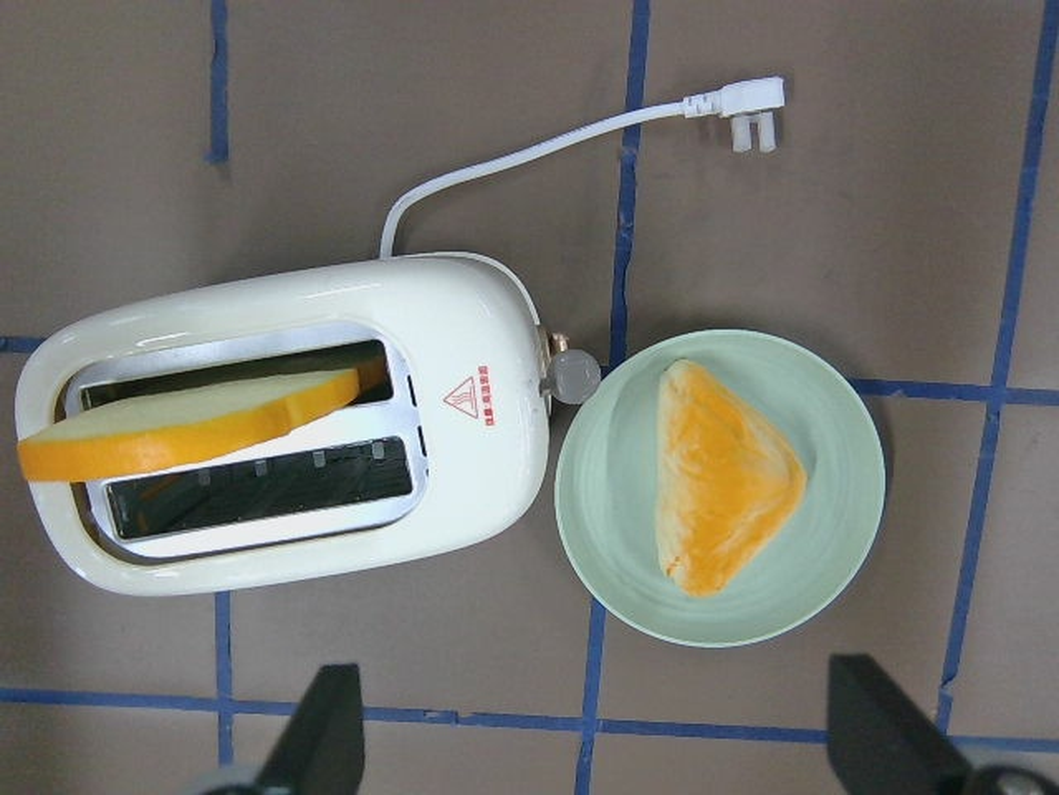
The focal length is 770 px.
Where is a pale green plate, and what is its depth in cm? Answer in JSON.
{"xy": [828, 570], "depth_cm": 48.6}
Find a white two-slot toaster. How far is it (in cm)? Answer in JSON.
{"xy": [280, 315], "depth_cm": 31.4}
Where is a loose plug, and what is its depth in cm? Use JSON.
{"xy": [747, 118], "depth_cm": 43.4}
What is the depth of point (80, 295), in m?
0.472
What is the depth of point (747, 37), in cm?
44.4
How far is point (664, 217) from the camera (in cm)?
46.2
